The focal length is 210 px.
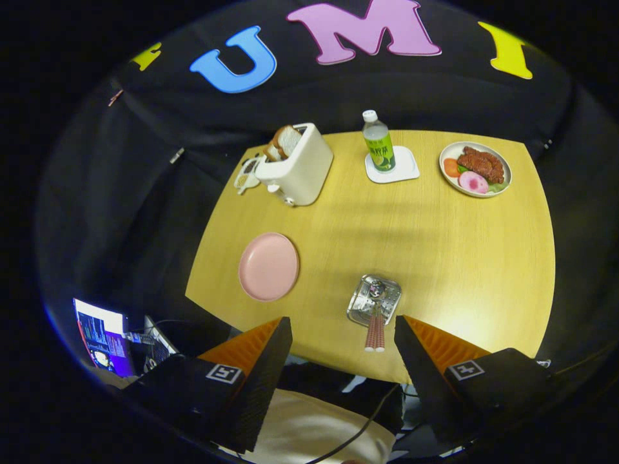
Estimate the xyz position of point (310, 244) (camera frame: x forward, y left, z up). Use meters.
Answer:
(0.555, -0.002, -0.038)

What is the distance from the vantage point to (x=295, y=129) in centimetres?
53.6

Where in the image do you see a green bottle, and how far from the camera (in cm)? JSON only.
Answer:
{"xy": [378, 143], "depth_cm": 41.8}

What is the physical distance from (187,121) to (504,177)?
4.213 ft

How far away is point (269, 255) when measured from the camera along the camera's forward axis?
1.960 feet

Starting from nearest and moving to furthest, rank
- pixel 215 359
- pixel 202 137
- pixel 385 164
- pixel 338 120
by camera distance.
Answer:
pixel 215 359, pixel 385 164, pixel 338 120, pixel 202 137

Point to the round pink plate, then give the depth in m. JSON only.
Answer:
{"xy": [269, 266], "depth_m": 0.581}

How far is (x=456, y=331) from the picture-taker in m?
0.29

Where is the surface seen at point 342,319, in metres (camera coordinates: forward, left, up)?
(0.424, -0.067, -0.220)

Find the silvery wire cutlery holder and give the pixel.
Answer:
(374, 299)

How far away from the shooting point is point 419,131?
0.54 m

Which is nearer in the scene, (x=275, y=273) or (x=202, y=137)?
(x=275, y=273)

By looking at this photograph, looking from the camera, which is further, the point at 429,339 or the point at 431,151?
the point at 431,151

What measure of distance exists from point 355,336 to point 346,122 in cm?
76.5

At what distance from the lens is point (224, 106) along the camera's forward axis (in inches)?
26.65

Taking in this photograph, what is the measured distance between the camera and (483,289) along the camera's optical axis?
11.76 inches

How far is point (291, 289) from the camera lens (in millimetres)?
519

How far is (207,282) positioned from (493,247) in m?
0.87

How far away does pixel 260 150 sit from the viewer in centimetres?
93.5

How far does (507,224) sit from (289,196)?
560 millimetres

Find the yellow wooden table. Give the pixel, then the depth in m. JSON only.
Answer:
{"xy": [455, 258], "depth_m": 0.357}
